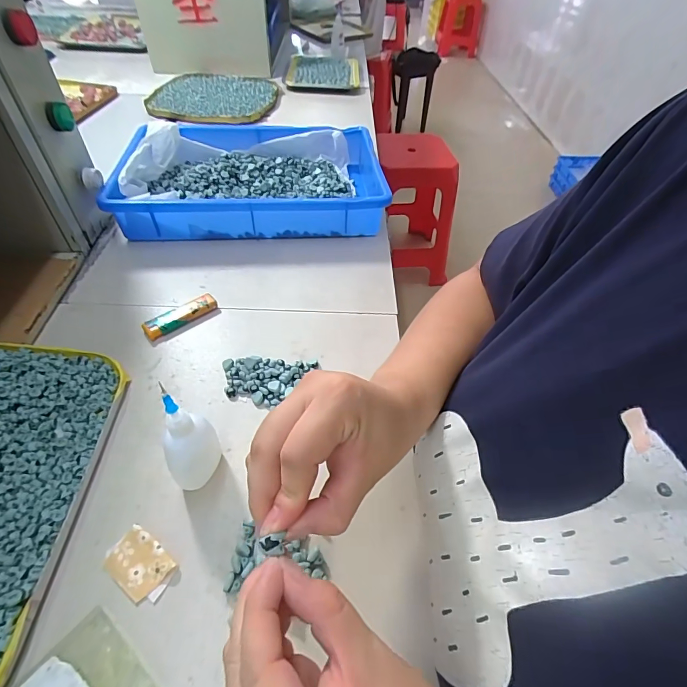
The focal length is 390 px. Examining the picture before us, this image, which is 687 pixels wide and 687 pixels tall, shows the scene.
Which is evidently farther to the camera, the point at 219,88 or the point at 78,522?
the point at 219,88

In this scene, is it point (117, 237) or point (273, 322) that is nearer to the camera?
point (273, 322)

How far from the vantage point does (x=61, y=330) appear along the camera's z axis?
0.396 meters

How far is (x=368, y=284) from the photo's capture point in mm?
481

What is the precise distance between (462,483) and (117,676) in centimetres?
23.4

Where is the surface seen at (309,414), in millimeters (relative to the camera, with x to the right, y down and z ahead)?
(-17, 35, 193)

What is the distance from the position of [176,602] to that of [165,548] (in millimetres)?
36

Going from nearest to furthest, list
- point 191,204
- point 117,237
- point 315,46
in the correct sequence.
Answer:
point 191,204 < point 117,237 < point 315,46

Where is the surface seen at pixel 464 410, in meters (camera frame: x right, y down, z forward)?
(0.077, 0.043, 0.250)

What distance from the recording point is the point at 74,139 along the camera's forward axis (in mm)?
467

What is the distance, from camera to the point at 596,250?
21.5cm

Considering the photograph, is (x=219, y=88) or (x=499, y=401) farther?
(x=219, y=88)

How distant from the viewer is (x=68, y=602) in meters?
0.254

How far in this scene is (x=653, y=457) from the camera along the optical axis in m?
0.155

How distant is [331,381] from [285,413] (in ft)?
0.095

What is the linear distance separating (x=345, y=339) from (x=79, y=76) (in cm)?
134.2

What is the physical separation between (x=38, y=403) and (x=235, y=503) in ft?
0.631

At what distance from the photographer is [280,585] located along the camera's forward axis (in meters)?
0.169

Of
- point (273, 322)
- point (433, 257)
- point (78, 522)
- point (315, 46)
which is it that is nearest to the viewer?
point (78, 522)

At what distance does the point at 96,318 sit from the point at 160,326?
0.078 m

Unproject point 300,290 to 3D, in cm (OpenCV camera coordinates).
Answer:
(-5.2, -6.3, 47.1)

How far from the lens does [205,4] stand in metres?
0.900

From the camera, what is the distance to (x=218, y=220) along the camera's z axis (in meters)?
0.504
